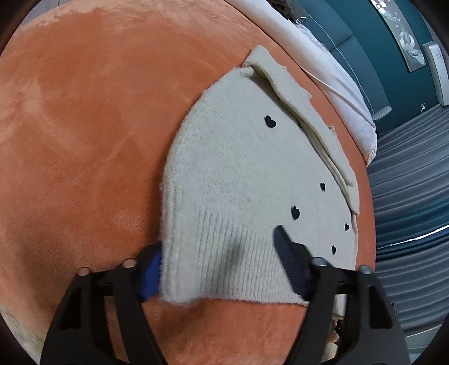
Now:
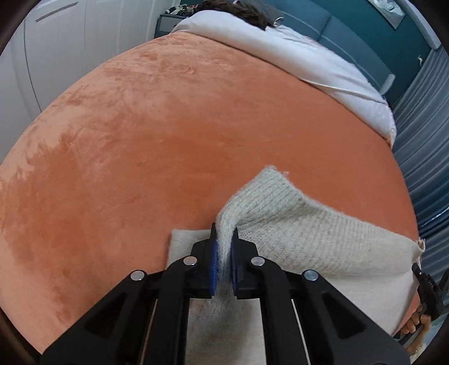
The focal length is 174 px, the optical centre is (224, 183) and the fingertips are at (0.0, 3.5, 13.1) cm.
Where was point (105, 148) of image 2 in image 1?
[131, 21]
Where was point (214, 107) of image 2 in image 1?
[224, 39]
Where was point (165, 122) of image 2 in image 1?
[184, 28]
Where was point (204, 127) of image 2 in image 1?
[214, 42]
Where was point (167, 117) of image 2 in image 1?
[187, 27]
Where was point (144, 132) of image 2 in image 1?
[166, 25]
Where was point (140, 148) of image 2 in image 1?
[160, 30]
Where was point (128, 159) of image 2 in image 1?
[148, 31]
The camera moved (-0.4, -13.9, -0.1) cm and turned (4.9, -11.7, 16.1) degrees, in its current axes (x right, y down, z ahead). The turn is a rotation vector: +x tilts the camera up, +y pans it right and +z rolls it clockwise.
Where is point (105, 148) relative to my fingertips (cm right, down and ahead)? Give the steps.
Same point in image 1: (131, 21)
Lens distortion: too large to triangulate
Depth by eye ~ 19.7 cm
Right of the camera ~ -16.6 cm
Down from the camera ~ -4.8 cm
From the fingertips = (right, down, depth) - fingertips = (-16.6, -4.8, 19.7) - (0.0, 3.5, 13.1) = (-16.6, -8.3, 6.6) cm
Is that point where the fingertips would close? no
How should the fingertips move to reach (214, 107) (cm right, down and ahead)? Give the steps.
Same point in image 1: (224, 39)
Lens distortion: too large to triangulate
Depth by eye ~ 31.0 cm
Right of the camera ~ -2.0 cm
Down from the camera ~ -14.4 cm
From the fingertips = (right, down, depth) - fingertips = (-2.0, -14.4, 31.0) - (0.0, 3.5, 13.1) = (-2.0, -17.9, 17.9) cm
Is that point where the fingertips would close? no
